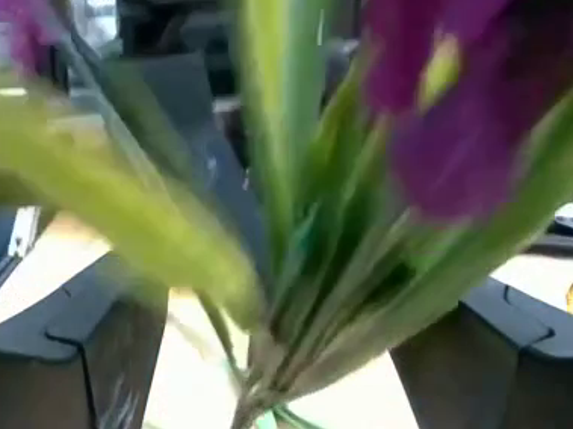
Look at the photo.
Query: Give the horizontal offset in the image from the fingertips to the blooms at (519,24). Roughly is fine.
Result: About 0.02 m to the right, I think.
